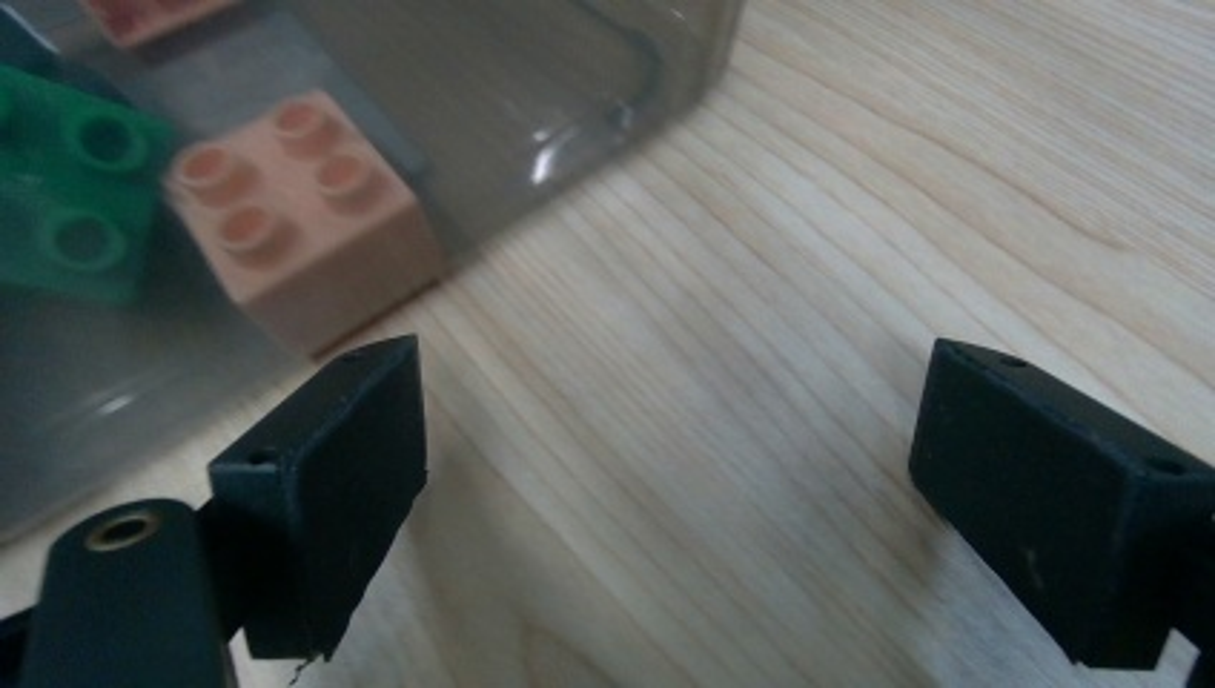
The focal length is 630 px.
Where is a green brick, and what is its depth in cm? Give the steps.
Location: (70, 202)
Opposite edges: (51, 289), (88, 95)
Span in pixels = √((88 - 51)² + (289 - 95)²) = 197 px
Physical span ≈ 3.2 cm
Distance = focal length × physical span / span in pixels = 630 × 3.2 / 197 = 10.2 cm
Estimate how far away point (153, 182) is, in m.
0.106
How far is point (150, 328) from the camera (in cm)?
11.7
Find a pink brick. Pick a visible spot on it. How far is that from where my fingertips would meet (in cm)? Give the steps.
Where the fingertips would meet: at (655, 379), depth ≈ 11.2 cm
Pink brick: at (302, 216), depth ≈ 10.0 cm
Forward = object depth - fingertip depth = 10.0 - 11.2 = -1.2 cm
Right of the fingertips ≈ -5.8 cm
Down from the fingertips ≈ -2.7 cm
Distance = √(forward² + right² + down²) = √((-1.2)² + (-5.8)² + (-2.7)²) = 6.5 cm
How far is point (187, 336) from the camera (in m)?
0.117
